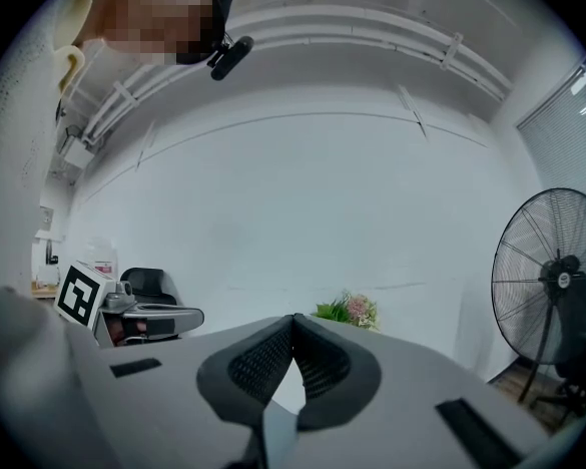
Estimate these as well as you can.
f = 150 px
Question: I need to know if the spot at pixel [243, 184] is closer than 40 centimetres to the camera.
A. Yes
B. No
Answer: B

Question: The spot at pixel [179, 225] further away than the spot at pixel [258, 287]?
A. No
B. Yes
Answer: B

Question: How much more remote from the camera is the spot at pixel [186, 242] than the spot at pixel [382, 264]?
A. 14 centimetres
B. 24 centimetres
Answer: A

Question: Next, the distance between the spot at pixel [258, 287] and the spot at pixel [179, 225].
A. 33 centimetres
B. 62 centimetres
C. 116 centimetres
D. 18 centimetres
Answer: B

Question: Depth to the spot at pixel [301, 223], please.
A. 309 centimetres
B. 72 centimetres
C. 642 centimetres
D. 149 centimetres
Answer: B

Question: What depth does the camera see the spot at pixel [246, 287] at?
A. 147 centimetres
B. 69 centimetres
C. 312 centimetres
D. 33 centimetres
Answer: B

Question: The spot at pixel [301, 223] and the spot at pixel [243, 184]: distance?
A. 24 centimetres
B. 63 centimetres
C. 39 centimetres
D. 15 centimetres
Answer: C

